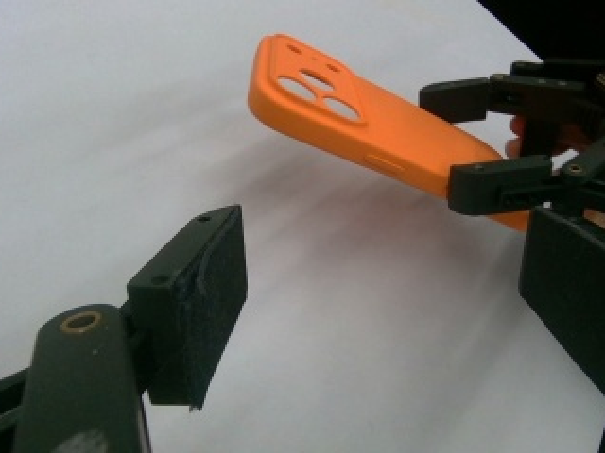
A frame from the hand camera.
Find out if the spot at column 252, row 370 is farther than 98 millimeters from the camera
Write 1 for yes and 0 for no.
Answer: 1
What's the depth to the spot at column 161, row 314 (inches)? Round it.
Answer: 3 inches
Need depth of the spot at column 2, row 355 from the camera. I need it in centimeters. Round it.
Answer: 17 centimeters
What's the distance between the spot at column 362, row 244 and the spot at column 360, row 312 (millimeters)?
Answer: 42 millimeters
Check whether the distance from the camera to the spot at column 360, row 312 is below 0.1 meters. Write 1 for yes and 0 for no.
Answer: 0
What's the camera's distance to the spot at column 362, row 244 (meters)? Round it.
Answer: 0.24 meters
